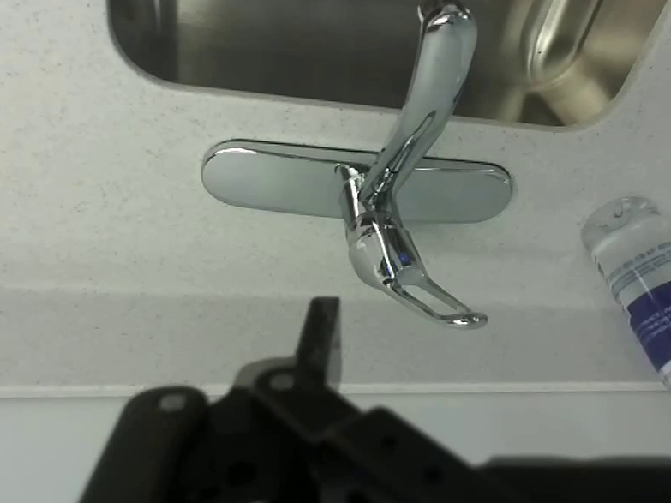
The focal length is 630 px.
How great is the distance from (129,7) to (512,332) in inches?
17.65

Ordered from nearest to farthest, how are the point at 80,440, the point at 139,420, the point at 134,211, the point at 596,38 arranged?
the point at 139,420 → the point at 80,440 → the point at 134,211 → the point at 596,38

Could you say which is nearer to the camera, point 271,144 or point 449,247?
point 271,144

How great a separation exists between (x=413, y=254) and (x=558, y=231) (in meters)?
0.21

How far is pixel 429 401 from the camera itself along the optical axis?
54.8cm

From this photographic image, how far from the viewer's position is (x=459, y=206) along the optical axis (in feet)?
1.75

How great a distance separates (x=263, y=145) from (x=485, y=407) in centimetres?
29.7

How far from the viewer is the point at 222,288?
57.9cm

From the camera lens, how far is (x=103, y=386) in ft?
1.63

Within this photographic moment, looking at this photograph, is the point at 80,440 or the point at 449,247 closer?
the point at 80,440

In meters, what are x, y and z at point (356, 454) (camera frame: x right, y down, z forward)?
(0.003, 0.029, 0.089)

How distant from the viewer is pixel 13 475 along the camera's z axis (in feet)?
1.48

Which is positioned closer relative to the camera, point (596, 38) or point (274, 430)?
point (274, 430)

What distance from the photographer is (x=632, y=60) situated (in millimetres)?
477

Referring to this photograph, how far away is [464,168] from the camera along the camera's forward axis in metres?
0.51

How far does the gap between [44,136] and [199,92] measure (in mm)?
113

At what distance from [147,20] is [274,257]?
21.9 cm

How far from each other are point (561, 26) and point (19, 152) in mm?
466

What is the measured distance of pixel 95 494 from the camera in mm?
92

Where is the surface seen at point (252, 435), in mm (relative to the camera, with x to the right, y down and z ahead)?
(-15, 33, 114)

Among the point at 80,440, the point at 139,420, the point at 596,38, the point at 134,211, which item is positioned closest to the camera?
the point at 139,420

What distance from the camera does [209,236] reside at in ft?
1.75

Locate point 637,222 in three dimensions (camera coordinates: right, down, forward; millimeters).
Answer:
(275, -26, 553)
